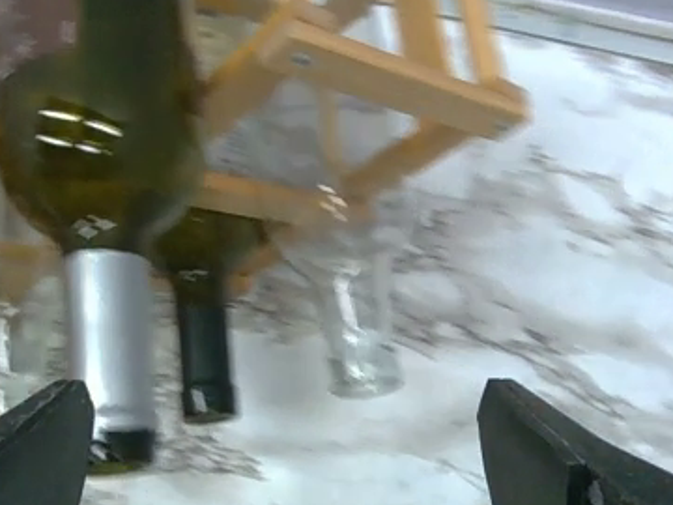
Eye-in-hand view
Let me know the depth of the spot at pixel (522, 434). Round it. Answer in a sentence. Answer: The camera is 5 in from the spot at pixel (522, 434).
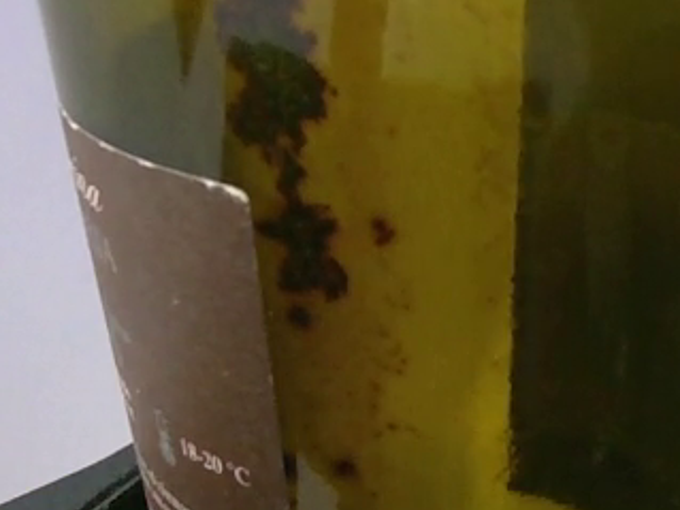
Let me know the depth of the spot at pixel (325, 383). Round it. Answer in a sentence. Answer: The camera is 3 in from the spot at pixel (325, 383).
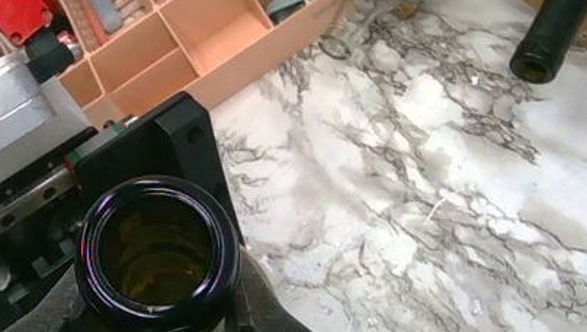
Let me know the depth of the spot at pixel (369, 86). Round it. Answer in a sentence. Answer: The camera is 22 in from the spot at pixel (369, 86).
